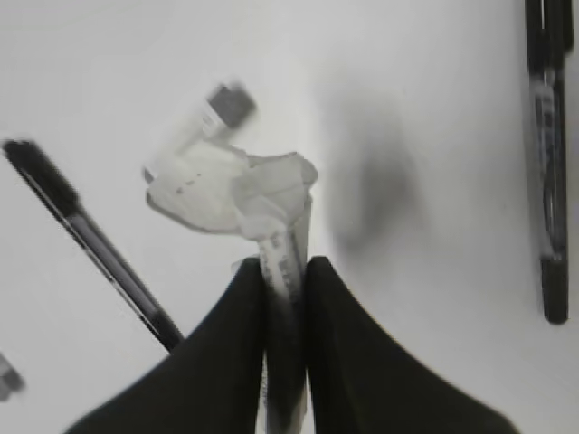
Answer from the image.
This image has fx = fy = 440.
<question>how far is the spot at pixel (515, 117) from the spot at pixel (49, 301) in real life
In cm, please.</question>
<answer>25.4</answer>
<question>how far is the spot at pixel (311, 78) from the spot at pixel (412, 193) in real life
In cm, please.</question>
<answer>6.2</answer>
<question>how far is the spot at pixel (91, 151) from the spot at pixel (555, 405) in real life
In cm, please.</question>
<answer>23.9</answer>
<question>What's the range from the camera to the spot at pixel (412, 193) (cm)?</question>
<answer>18.2</answer>
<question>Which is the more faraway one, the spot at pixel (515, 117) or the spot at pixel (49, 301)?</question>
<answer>spot at pixel (49, 301)</answer>
